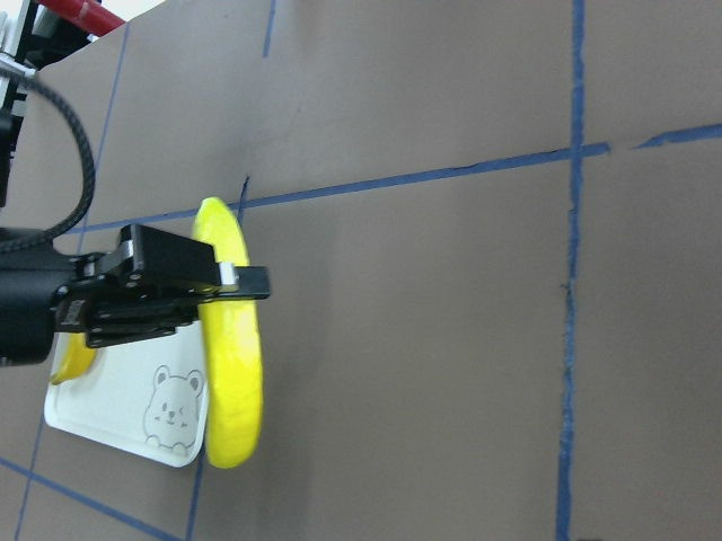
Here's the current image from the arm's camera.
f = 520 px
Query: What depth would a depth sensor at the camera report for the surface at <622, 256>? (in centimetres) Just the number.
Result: 38.4
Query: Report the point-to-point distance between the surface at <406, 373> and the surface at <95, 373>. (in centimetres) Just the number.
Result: 52.6
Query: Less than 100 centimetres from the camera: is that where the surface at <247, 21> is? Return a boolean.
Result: true
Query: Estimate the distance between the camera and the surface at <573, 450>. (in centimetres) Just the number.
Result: 37.5
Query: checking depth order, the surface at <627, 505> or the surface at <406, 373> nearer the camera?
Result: surface at <627, 505>
